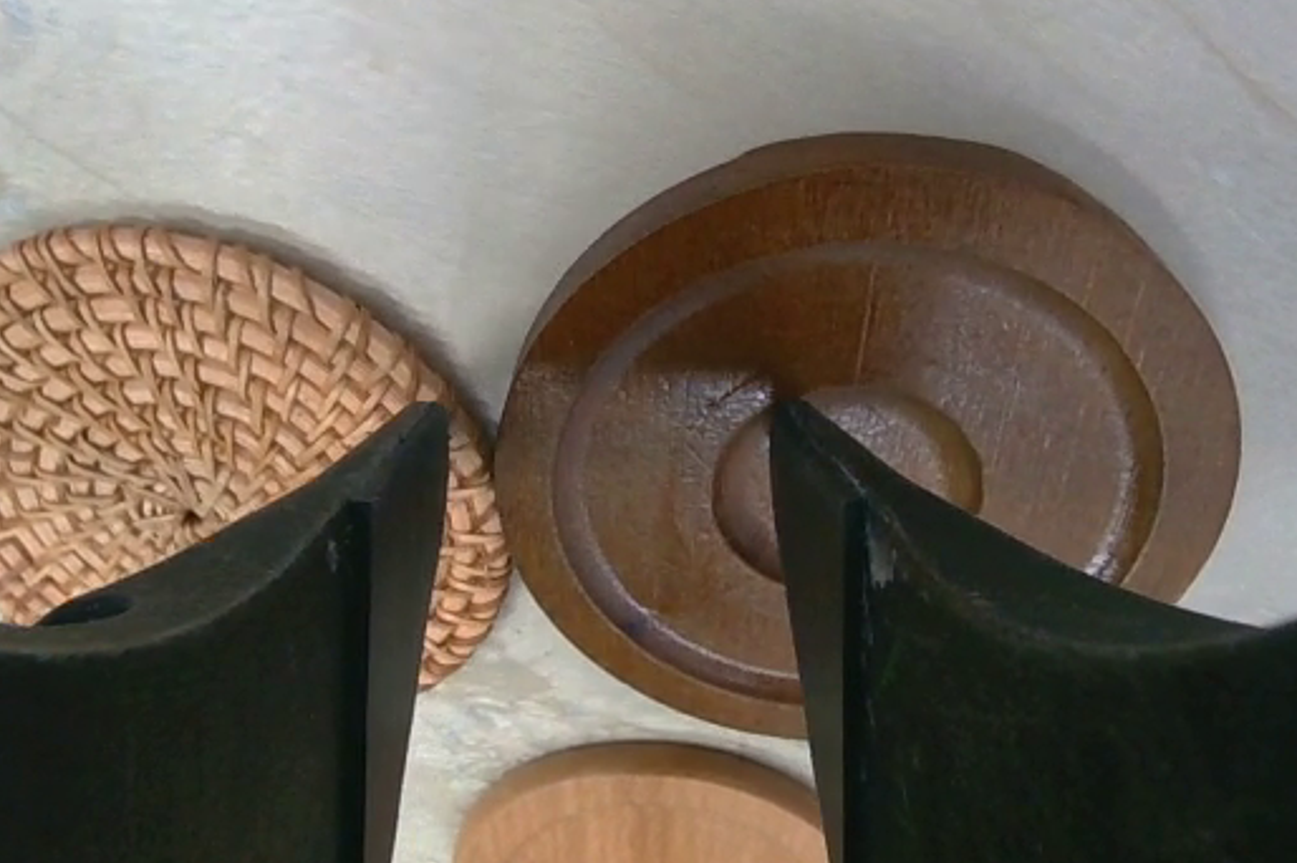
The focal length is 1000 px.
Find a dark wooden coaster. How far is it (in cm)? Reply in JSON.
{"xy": [937, 288], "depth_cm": 13.2}
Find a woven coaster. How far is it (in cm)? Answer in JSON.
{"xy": [112, 389], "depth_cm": 15.7}
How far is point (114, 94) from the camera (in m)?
0.138
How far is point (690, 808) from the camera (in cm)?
19.8
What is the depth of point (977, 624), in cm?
6.8
